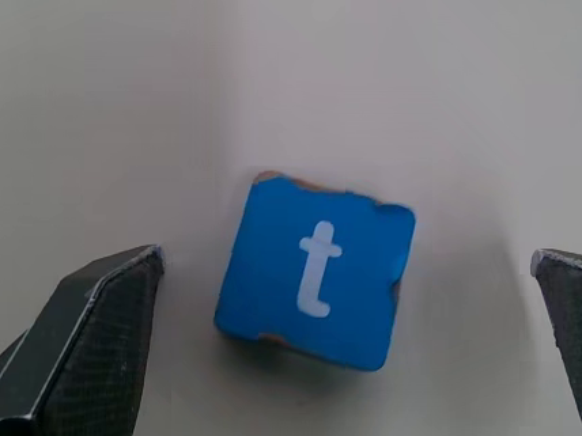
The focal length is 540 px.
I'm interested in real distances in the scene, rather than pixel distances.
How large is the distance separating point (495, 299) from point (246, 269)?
0.052m

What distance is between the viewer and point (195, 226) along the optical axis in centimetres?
10.6

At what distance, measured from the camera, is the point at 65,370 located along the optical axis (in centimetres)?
6.1

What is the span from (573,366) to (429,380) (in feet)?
0.081

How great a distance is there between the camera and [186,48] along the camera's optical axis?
117 millimetres

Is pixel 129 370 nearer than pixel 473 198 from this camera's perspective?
Yes

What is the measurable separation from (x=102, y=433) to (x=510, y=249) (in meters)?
0.086

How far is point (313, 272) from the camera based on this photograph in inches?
3.74

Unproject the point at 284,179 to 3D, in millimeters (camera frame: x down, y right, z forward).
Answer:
(-7, -1, 98)

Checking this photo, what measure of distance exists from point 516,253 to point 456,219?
0.014m

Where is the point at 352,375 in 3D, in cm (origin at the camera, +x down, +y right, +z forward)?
(3.0, 1.2, 10.1)

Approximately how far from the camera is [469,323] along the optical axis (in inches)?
4.22

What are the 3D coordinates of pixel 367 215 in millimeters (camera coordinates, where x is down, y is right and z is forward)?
(0, 14, 99)

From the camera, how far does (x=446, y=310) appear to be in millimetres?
107

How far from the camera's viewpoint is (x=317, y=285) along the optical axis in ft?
0.310

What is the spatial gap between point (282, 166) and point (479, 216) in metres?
0.042

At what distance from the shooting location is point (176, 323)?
9.9cm

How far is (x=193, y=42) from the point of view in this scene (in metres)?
0.117

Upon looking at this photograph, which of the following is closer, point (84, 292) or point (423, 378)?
point (84, 292)

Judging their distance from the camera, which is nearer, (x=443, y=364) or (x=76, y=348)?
(x=76, y=348)

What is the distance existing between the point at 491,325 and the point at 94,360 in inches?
3.01
